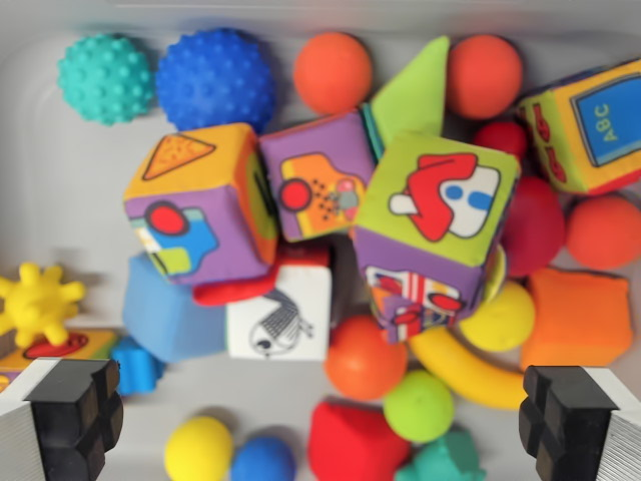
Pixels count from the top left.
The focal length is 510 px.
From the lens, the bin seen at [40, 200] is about 455 millimetres away.
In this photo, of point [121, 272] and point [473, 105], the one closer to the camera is point [473, 105].
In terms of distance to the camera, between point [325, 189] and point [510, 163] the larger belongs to point [325, 189].
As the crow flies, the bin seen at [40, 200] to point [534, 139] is 425 millimetres.
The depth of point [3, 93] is 428 millimetres.
